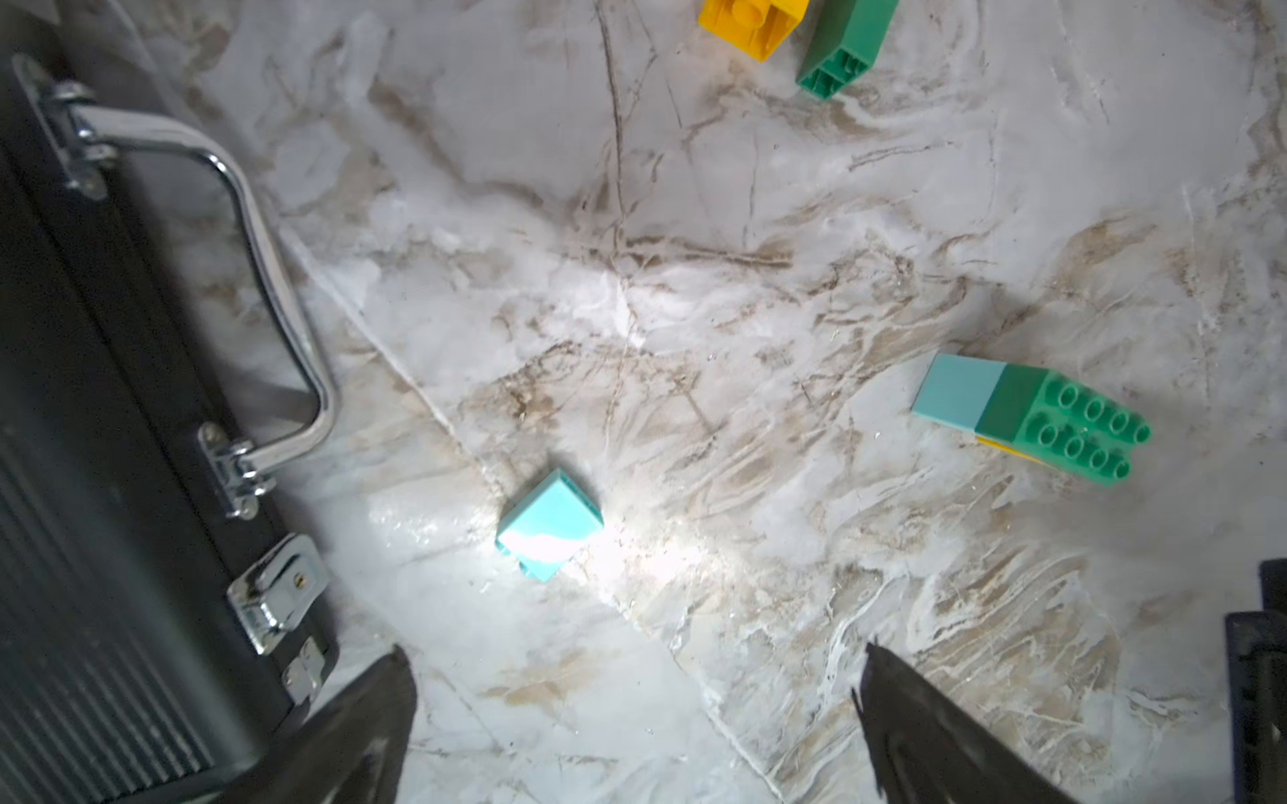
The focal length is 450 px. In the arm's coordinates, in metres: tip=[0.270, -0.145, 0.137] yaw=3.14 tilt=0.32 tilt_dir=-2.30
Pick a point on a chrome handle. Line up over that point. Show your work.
Chrome handle: pixel (279, 292)
Going straight down, the gripper lands at: (579, 466)
Error right in the picture ≈ -0.114 m
Error up in the picture ≈ 0.076 m
Picture right, in the arm's axes = (cos(yaw), sin(yaw)) = (cos(3.14), sin(3.14)) = (-1.000, 0.002)
Picture up, in the arm's axes = (-sin(yaw), cos(yaw)) = (-0.002, -1.000)
Move = error right · picture right + error up · picture up = -0.114 · (-1.000, 0.002) + 0.076 · (-0.002, -1.000) = (0.114, -0.076) m
Target = tip + move = (0.270, -0.145) + (0.114, -0.076) = (0.384, -0.221) m
Length of the move = √(0.114² + (-0.076)²) = 0.137 m
Lined up already (within 0.02 m)? 0.137 ≥ 0.02, so no
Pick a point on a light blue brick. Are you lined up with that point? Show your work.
Light blue brick: pixel (550, 521)
Going straight down, the gripper lands at: (579, 466)
Error right in the picture ≈ -0.015 m
Error up in the picture ≈ -0.018 m
Picture right, in the arm's axes = (cos(yaw), sin(yaw)) = (cos(3.14), sin(3.14)) = (-1.000, 0.002)
Picture up, in the arm's axes = (-sin(yaw), cos(yaw)) = (-0.002, -1.000)
Move = error right · picture right + error up · picture up = -0.015 · (-1.000, 0.002) + (-0.018) · (-0.002, -1.000) = (0.015, 0.018) m
Target = tip + move = (0.270, -0.145) + (0.015, 0.018) = (0.285, -0.127) m
Length of the move = √(0.015² + 0.018²) = 0.023 m
Lined up (within 0.02 m)? 0.023 ≥ 0.02, so no
